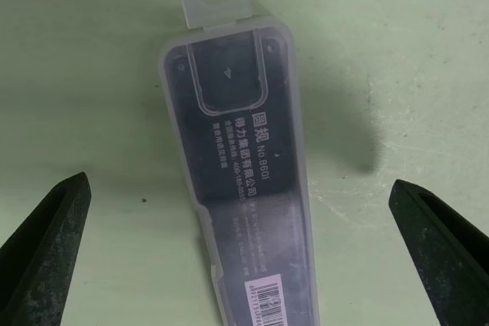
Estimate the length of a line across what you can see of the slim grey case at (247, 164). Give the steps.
True size ≈ 3.5 cm
Endpoints: (185, 172), (304, 158)
Size in the image = √((304 - 185)² + (172 - 158)²) = 120 px
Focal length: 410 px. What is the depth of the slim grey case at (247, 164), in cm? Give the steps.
Depth = focal length × true size / size in the image = 410 × 3.5 / 120 = 12.0 cm
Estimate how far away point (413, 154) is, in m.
0.134
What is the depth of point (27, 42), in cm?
11.3
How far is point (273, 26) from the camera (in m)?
0.101
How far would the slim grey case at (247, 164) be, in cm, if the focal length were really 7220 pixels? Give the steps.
Depth = focal length × true size / size in the image = 7220 × 3.5 / 120 = 210.6 cm
